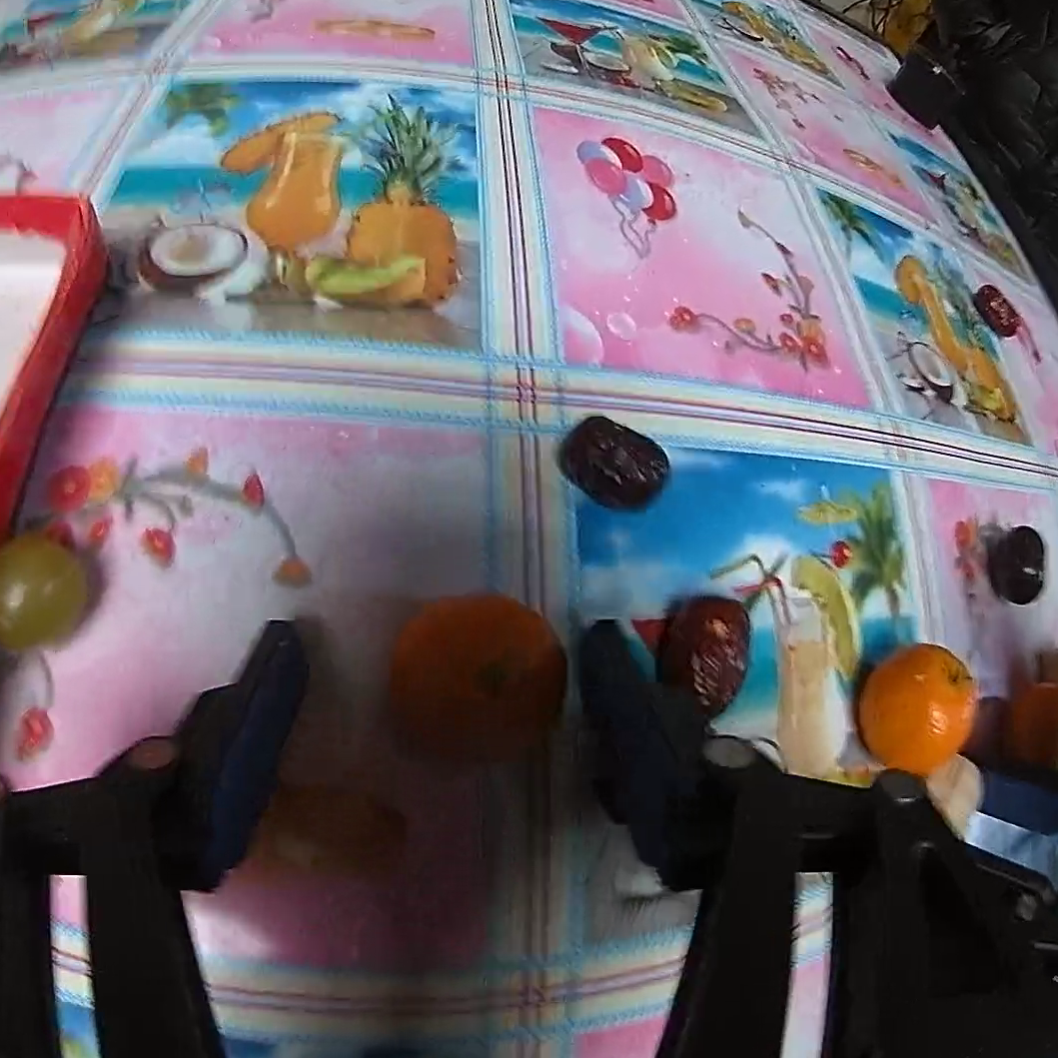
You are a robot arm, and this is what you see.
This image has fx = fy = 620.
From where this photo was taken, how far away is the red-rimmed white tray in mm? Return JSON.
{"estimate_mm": 105}

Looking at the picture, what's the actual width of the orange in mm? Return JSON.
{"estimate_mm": 33}

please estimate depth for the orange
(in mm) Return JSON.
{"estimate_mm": 105}

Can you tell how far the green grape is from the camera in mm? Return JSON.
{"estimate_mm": 104}

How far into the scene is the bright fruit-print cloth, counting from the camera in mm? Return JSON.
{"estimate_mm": 189}

